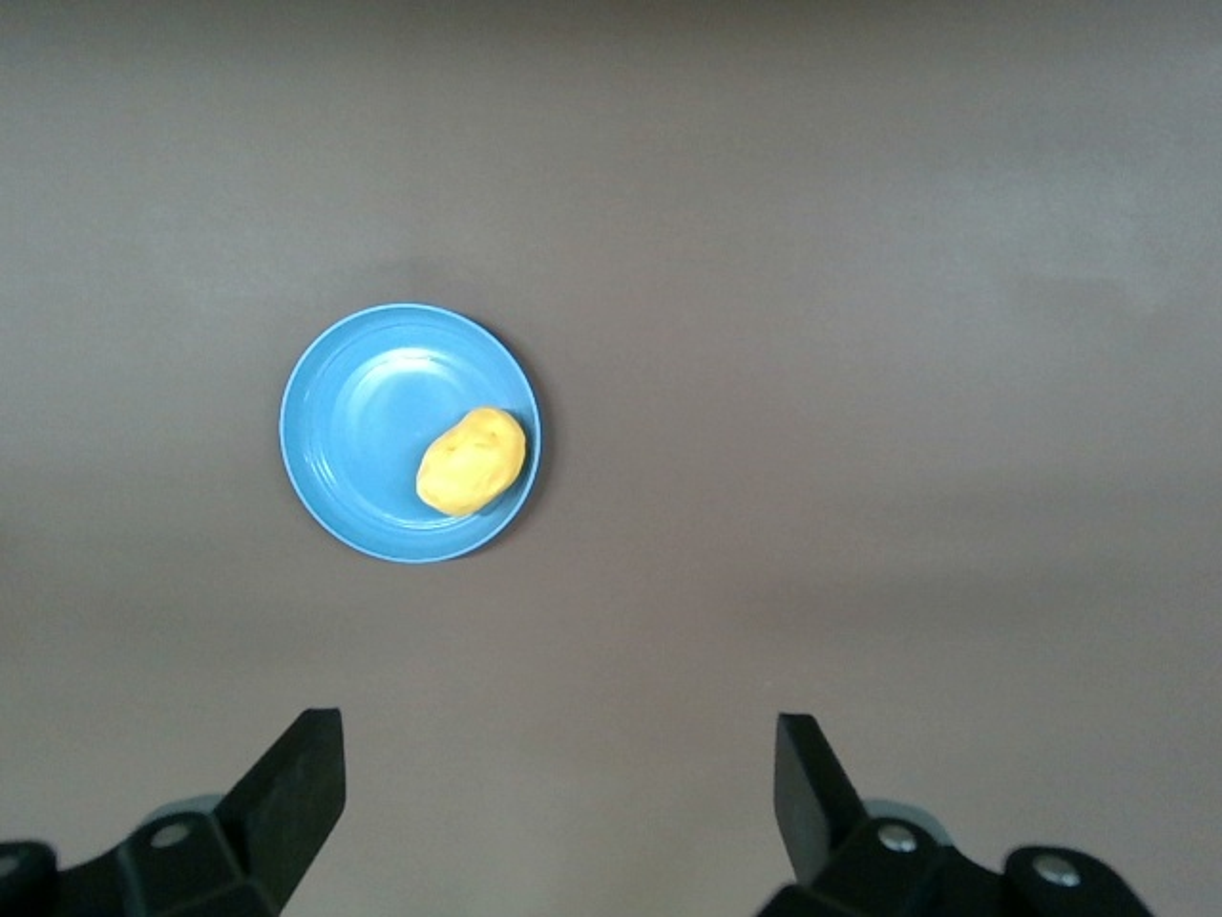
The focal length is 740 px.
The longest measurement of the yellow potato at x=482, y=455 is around 8.7 centimeters.
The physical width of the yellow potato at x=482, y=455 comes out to 5.7 centimeters.
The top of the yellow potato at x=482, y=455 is 5.5 centimeters above the table.
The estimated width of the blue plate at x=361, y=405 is 20.1 centimeters.
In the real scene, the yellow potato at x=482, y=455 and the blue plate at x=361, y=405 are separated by 11.6 centimeters, point to point.
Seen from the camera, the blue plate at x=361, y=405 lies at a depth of 57.8 centimeters.
